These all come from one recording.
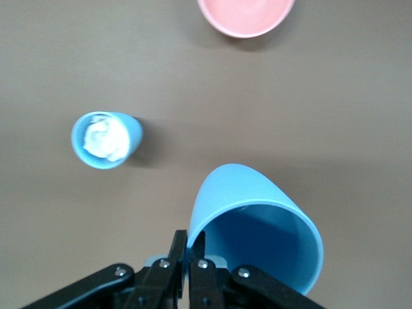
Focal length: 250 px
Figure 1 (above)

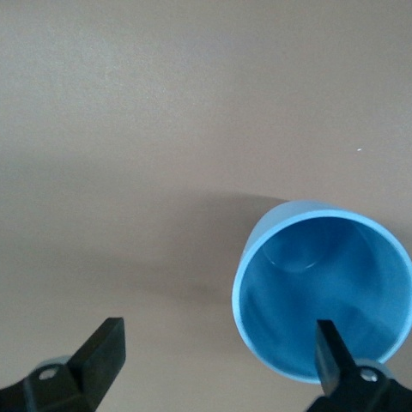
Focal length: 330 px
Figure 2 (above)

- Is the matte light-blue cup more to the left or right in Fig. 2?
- right
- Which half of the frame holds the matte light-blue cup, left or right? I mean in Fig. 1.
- left
